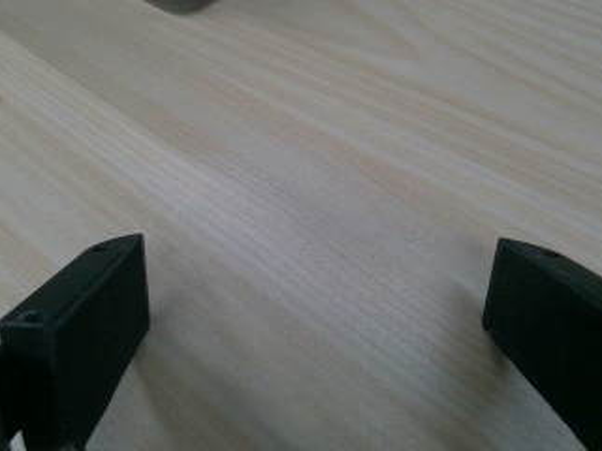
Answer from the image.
Prompt: The spot at (503, 363) and the spot at (473, 378): distance (cm)? No need to be exact.
Response: About 1 cm.

Prompt: How far does the spot at (151, 399) lie from the point of view of this shot (cm)? No need to be exact.
Response: About 9 cm.

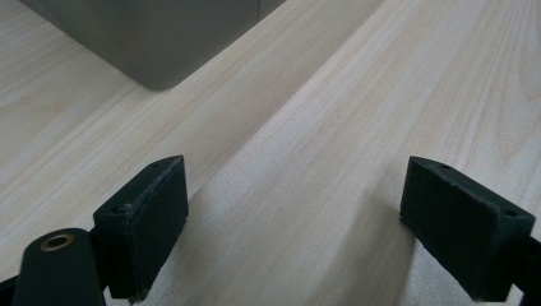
Prompt: The spot at (82, 97) and the spot at (355, 120): distance (cm)? No need to be exact.
Response: About 13 cm.

Prompt: How far does the spot at (359, 133) lie from the point of view of this shot (cm)? No need to be exact.
Response: About 12 cm.

